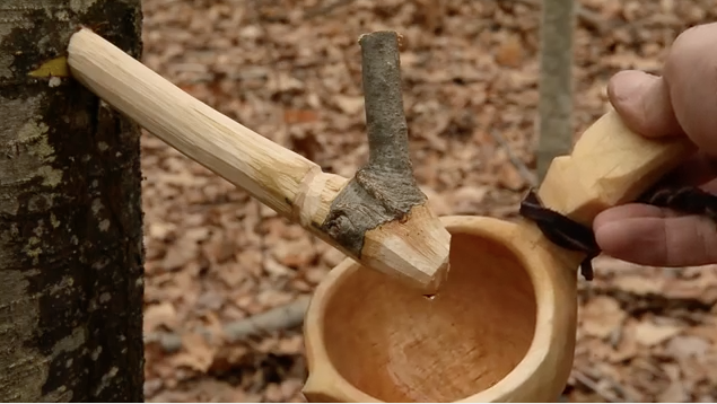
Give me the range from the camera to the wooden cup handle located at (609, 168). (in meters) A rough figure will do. about 0.44m
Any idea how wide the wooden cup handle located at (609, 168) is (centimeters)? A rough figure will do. about 3cm
